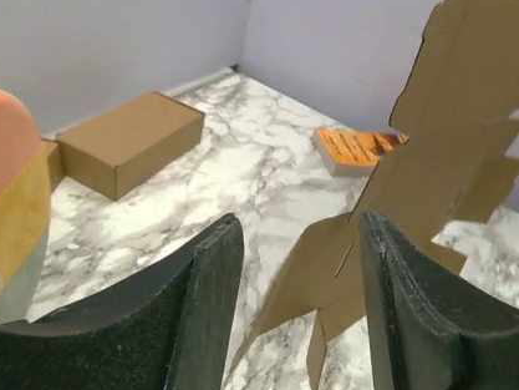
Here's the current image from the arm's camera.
Question: I want a half-size crop that includes the orange booklet seen at column 351, row 152. Which half do I discard, left or right?
Answer: Left.

Question: Suppose a robot must pull the cardboard seen at column 113, row 152, not push it, so it lines up with the image centre. Which side of the cardboard seen at column 113, row 152 should the gripper hold, left or right?
Answer: Right.

Question: Which image half, right or left, should the arm drop a lid in so it is on the other side from the orange booklet seen at column 351, row 152?
Answer: Left.

